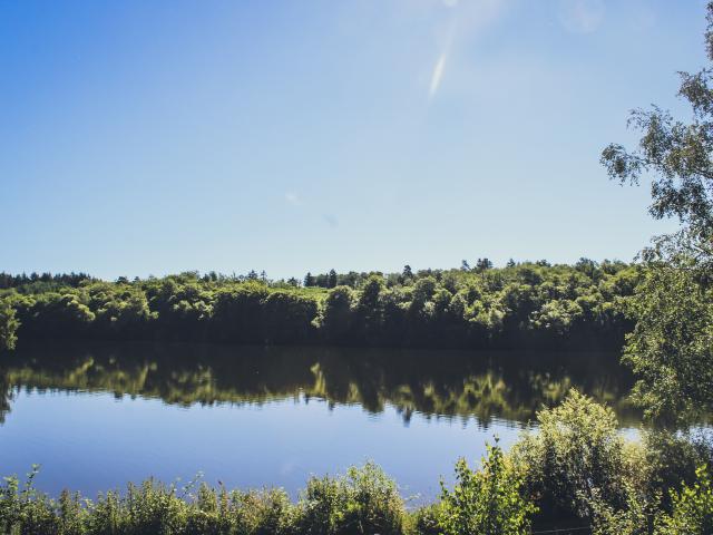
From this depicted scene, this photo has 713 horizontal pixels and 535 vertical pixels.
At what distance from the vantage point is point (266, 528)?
18.6m

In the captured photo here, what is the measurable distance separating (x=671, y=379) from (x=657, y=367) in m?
0.87

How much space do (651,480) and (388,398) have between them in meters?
34.1

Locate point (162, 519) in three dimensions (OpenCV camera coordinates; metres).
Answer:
(-6.46, 8.38, 18.16)

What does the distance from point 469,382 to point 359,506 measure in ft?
154

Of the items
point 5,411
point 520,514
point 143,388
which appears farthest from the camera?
point 143,388

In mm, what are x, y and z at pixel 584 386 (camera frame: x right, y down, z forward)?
(25522, 13291, 61250)

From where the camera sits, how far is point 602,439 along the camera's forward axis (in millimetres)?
23031

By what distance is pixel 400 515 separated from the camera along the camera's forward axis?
20000mm

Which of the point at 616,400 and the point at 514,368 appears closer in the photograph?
the point at 616,400

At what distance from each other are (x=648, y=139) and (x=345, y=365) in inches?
2519

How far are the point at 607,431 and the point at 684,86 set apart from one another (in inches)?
546

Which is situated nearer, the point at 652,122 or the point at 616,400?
the point at 652,122

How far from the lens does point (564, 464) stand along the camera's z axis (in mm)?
22828

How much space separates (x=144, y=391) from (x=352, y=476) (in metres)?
44.1

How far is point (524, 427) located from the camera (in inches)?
1629

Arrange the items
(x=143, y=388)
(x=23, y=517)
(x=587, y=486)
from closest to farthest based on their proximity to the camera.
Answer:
1. (x=23, y=517)
2. (x=587, y=486)
3. (x=143, y=388)

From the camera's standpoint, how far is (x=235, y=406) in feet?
169

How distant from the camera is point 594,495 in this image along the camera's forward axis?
19547mm

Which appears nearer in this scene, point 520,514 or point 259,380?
point 520,514

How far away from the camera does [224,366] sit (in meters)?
77.5

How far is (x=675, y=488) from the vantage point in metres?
22.1

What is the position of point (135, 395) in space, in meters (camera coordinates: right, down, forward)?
(-22.73, 13.11, 56.19)
